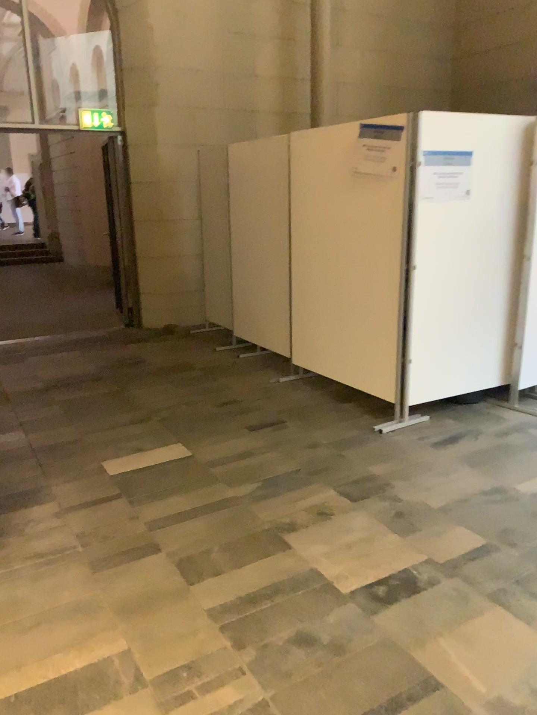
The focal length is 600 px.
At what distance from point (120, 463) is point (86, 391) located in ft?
4.62

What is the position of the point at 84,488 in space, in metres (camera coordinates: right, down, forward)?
(-0.97, 0.73, 3.13)

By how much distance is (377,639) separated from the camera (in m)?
2.06

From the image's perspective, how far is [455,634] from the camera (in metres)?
2.07

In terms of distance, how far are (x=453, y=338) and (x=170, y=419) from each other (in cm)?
197

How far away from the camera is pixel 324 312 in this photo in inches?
175

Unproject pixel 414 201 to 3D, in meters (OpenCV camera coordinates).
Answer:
(0.87, -0.89, 3.55)

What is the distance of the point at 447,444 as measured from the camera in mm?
3590

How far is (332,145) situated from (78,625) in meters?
3.26

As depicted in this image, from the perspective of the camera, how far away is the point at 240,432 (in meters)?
3.82

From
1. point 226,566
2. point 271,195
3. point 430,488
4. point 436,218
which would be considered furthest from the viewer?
point 271,195

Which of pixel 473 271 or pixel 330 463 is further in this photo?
pixel 473 271

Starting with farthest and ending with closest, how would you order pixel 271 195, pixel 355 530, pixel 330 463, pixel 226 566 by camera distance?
pixel 271 195 → pixel 330 463 → pixel 355 530 → pixel 226 566

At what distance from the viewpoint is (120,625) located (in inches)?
84.5

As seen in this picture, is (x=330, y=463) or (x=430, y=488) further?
(x=330, y=463)

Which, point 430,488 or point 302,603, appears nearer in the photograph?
point 302,603

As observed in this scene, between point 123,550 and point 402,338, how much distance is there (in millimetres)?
2115

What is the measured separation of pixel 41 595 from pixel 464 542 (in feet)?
5.80

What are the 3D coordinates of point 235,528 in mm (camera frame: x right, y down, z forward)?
(-150, 828, 2762)

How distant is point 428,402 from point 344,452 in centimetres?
89

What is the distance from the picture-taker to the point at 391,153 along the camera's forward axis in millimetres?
3619

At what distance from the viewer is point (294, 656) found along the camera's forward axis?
78.5 inches

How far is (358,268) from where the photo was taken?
402cm
